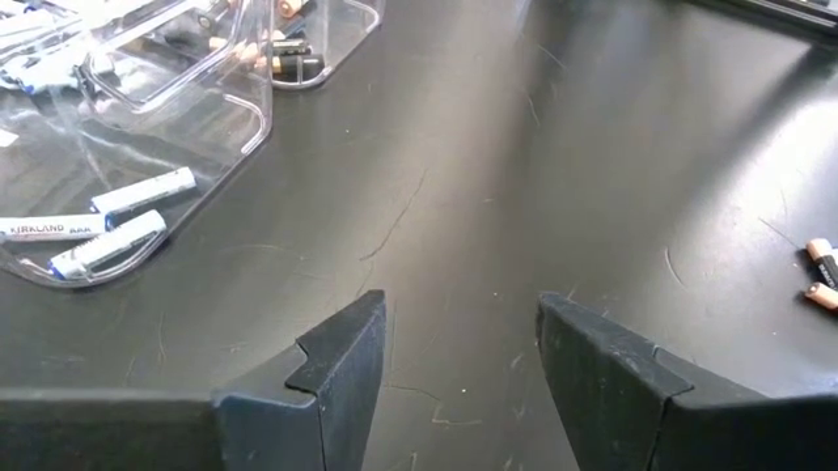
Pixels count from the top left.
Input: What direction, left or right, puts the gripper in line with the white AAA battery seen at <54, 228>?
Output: Left.
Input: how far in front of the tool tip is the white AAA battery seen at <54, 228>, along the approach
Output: 0.077 meters.
